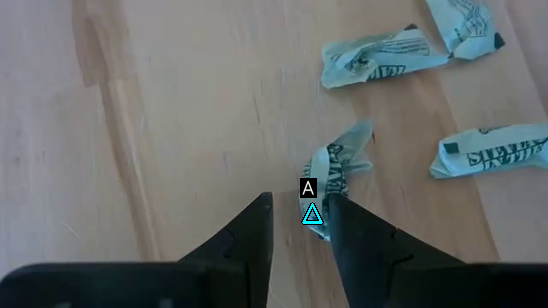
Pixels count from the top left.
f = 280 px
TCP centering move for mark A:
right 0.4 centimeters, then down 0.3 centimeters
